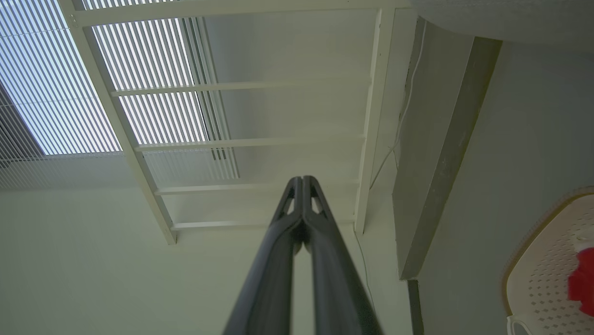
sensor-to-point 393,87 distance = 35.1 in
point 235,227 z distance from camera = 40.8 in
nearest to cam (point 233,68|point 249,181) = point 233,68
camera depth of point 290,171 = 44.4 in
